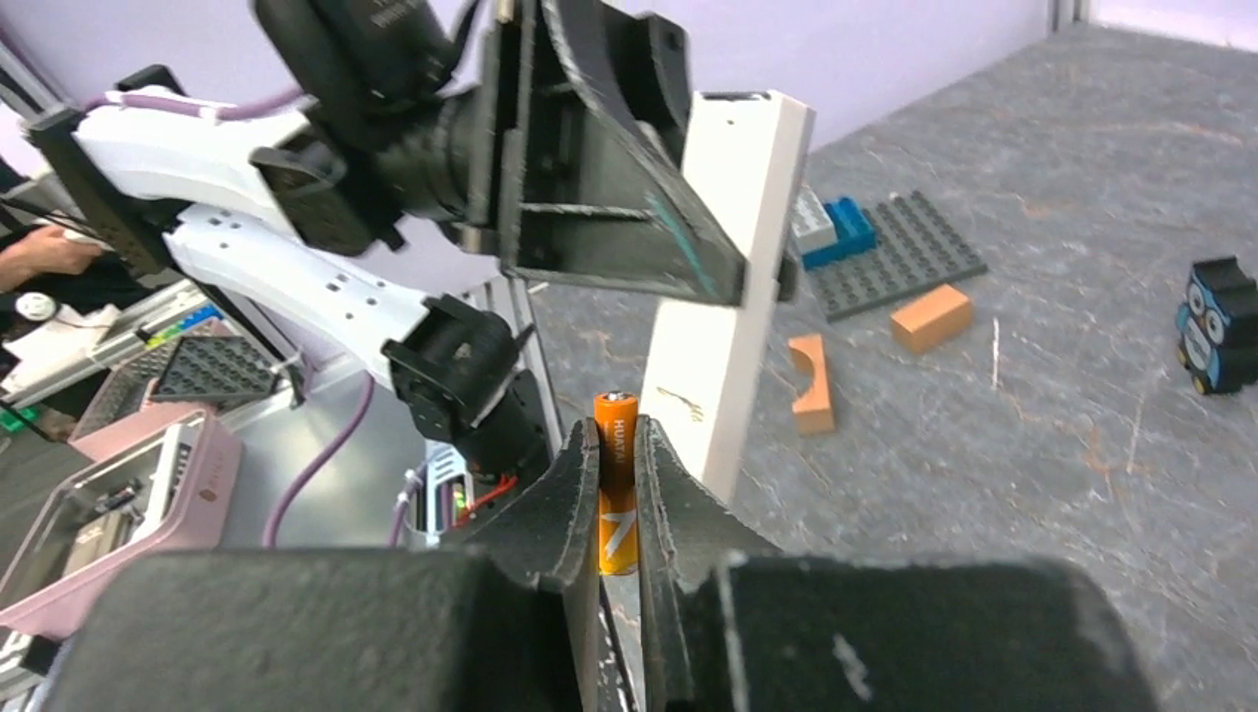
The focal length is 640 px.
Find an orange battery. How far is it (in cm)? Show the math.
Pixel: (613, 404)
Edge pixels: (615, 392), (615, 574)
Size in pixels = 574 − 392 = 182 px
Physical size ≈ 3.8 cm
Depth = focal length × physical size / size in pixels = 640 × 3.8 / 182 = 13.4 cm
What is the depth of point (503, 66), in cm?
21.4
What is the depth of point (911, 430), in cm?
42.4
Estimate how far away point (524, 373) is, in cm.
61.3
